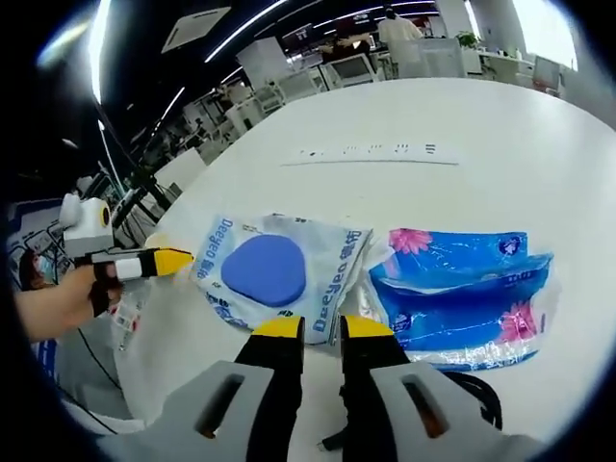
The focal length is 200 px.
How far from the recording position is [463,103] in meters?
0.296

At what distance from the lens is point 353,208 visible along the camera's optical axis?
0.215 meters

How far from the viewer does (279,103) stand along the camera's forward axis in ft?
10.383

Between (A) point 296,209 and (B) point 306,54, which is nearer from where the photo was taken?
(A) point 296,209

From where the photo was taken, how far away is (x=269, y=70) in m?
3.908

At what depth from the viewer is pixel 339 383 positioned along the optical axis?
10.8 cm

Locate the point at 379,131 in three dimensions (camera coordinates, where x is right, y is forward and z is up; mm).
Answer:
(108, 316, 164)

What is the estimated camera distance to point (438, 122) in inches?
10.69

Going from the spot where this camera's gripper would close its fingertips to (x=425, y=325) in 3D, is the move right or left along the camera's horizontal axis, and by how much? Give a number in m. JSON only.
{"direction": "right", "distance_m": 0.060}

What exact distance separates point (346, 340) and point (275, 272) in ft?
0.366

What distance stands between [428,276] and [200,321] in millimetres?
233

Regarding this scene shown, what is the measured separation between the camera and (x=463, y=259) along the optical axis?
0.123 metres

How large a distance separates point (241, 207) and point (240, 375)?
29.5 cm

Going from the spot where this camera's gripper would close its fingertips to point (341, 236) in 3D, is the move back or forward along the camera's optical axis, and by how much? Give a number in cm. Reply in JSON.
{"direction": "forward", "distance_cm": 4.9}

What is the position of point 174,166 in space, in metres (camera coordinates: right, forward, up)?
(-1.423, 1.600, 0.594)

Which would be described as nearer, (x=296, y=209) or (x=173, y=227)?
(x=296, y=209)

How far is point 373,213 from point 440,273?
10.5 cm

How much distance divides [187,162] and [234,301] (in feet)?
6.786

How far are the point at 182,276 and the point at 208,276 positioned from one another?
8.9 cm

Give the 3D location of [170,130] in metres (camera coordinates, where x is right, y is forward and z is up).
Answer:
(-3.697, 3.718, 2.402)

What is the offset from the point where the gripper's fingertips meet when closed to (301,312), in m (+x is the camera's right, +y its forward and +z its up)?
(-0.024, 0.021, -0.012)

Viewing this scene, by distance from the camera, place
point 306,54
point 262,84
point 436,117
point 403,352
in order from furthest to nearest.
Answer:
point 262,84, point 306,54, point 436,117, point 403,352

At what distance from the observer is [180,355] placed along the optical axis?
0.162m

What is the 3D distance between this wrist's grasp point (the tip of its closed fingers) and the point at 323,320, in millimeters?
13

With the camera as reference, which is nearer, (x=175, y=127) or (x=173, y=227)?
(x=173, y=227)

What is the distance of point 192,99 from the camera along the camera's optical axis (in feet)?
12.129

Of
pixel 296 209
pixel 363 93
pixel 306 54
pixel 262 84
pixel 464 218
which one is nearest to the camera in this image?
pixel 464 218
